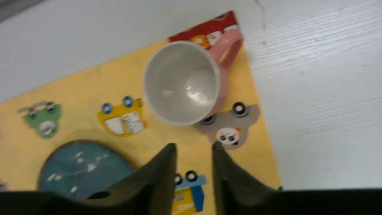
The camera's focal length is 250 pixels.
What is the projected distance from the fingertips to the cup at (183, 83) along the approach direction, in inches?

6.1 in.

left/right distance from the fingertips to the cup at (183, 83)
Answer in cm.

Left: 1.8 cm.

